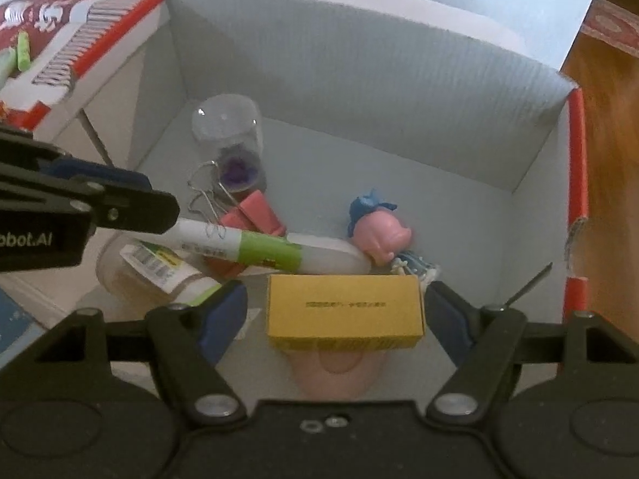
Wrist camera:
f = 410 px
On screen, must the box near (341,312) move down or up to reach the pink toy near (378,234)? up
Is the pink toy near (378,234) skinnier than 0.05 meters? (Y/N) Y
